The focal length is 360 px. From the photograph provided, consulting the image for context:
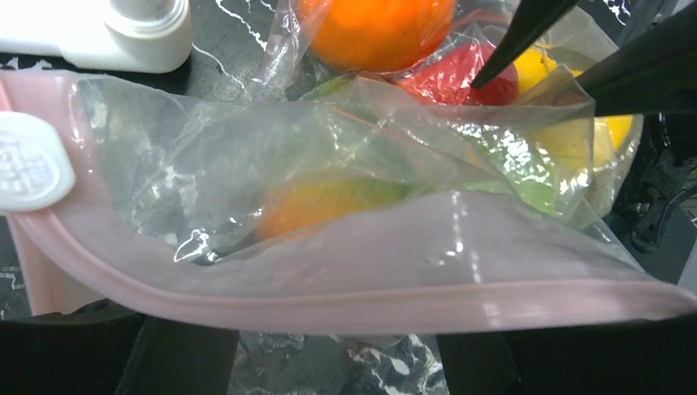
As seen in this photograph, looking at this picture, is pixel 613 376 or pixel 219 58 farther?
pixel 219 58

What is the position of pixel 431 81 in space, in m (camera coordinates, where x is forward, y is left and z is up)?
(0.178, -0.045, 0.060)

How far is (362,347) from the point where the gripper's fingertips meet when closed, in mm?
90

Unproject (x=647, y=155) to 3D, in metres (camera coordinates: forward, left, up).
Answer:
(0.288, -0.251, 0.037)

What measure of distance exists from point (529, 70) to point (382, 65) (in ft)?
0.24

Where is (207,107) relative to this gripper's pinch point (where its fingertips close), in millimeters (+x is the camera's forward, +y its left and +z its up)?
(30, 66, 65)

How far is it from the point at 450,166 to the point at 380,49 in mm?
76

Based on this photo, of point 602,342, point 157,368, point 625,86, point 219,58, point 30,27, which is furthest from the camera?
point 219,58

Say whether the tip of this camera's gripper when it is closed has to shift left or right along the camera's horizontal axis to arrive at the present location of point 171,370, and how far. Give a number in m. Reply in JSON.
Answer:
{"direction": "left", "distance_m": 0.035}

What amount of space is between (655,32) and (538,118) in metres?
0.04

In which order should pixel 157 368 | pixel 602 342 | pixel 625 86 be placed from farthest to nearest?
pixel 625 86 > pixel 157 368 > pixel 602 342

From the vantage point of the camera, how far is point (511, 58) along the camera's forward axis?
13.5cm

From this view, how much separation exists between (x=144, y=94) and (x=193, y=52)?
34 mm

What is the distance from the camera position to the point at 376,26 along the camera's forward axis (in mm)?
161

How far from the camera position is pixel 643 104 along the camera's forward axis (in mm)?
108

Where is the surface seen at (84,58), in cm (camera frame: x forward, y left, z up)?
(15.1, 11.1, 6.2)

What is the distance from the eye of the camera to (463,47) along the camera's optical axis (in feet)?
0.60

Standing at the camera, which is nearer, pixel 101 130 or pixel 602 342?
pixel 602 342

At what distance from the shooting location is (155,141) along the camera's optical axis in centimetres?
16.8

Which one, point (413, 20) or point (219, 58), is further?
point (219, 58)

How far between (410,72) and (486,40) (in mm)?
47

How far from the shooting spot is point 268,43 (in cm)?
19.6

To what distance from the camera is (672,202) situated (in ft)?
0.98

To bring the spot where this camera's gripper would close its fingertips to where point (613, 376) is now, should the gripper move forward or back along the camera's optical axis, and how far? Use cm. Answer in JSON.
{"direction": "back", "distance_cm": 10.1}

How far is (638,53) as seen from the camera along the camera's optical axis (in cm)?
10.9

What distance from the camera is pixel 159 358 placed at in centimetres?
7.3

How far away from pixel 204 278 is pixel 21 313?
0.398 feet
